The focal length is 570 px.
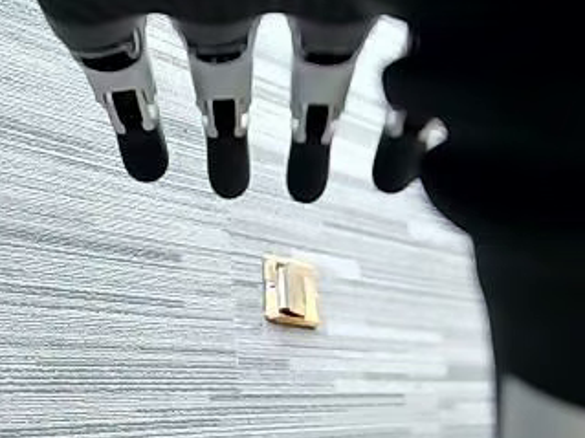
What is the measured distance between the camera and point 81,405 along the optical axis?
2.207 feet

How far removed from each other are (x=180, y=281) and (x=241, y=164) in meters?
0.64

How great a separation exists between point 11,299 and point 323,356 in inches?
18.63

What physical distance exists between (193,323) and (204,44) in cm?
71.1

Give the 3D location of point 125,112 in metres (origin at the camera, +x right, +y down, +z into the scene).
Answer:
(-0.043, -0.027, 0.154)

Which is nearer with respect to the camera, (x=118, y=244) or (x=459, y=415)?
(x=118, y=244)

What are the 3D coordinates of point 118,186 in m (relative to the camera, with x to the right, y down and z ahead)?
(-0.234, -0.042, 0.795)

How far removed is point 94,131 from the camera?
2.624 ft

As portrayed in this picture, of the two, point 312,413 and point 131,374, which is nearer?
point 131,374

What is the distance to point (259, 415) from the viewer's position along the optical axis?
2.678 ft

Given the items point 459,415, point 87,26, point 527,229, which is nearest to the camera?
point 527,229

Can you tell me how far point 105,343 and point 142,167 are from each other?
589 millimetres

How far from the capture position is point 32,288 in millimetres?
683

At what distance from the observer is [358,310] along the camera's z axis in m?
1.01

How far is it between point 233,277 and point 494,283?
2.669 ft

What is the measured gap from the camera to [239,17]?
0.10 metres

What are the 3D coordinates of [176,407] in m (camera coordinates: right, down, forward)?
(-0.153, 0.251, 0.744)

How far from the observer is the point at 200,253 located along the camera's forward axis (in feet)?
2.76

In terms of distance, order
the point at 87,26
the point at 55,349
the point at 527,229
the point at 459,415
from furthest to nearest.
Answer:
the point at 459,415 → the point at 55,349 → the point at 87,26 → the point at 527,229

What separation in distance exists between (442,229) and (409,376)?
0.36 metres

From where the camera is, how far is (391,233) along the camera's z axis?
3.719 feet

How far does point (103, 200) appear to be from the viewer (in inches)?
30.50

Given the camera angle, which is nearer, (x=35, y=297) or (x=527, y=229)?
(x=527, y=229)
